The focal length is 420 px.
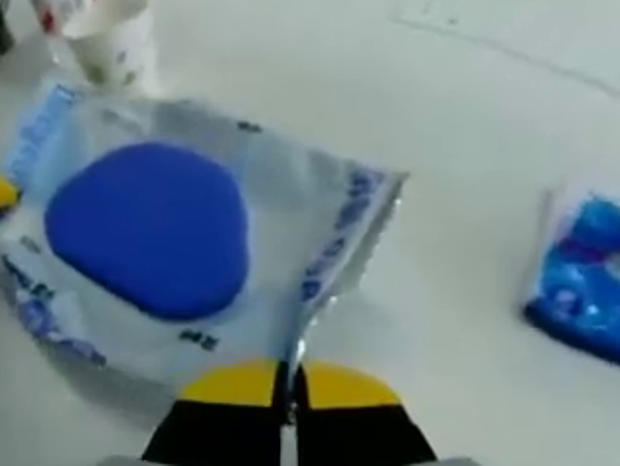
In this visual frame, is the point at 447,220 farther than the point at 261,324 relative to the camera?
Yes

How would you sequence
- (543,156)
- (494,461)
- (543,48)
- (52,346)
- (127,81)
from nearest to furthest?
(494,461) → (52,346) → (543,156) → (127,81) → (543,48)

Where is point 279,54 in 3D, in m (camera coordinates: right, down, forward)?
(-0.026, -0.158, 0.348)

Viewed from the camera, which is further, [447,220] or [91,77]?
[91,77]

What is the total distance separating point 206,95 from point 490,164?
0.224m

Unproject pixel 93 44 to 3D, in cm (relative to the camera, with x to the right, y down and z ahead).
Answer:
(-15.4, -13.1, 24.7)

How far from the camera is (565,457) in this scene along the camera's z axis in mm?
154

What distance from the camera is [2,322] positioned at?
0.205 m

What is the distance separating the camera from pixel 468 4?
1.301ft

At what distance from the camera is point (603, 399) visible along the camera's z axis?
0.545 ft

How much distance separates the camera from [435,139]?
0.276 m

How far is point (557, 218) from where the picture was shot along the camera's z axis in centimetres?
23.2

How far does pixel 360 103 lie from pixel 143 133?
0.167 metres

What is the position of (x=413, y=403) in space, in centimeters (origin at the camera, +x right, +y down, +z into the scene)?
(4.9, 8.1, 18.0)

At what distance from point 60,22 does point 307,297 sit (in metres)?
0.322

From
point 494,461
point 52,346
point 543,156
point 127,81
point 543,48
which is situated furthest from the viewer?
point 543,48

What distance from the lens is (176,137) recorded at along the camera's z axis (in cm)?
19.5

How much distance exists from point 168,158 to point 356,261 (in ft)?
0.337

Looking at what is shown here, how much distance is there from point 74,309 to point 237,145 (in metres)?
0.104

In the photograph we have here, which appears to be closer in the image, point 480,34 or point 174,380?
point 174,380

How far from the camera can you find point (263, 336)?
0.139 metres

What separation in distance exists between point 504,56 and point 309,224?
0.978 feet

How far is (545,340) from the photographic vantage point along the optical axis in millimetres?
190
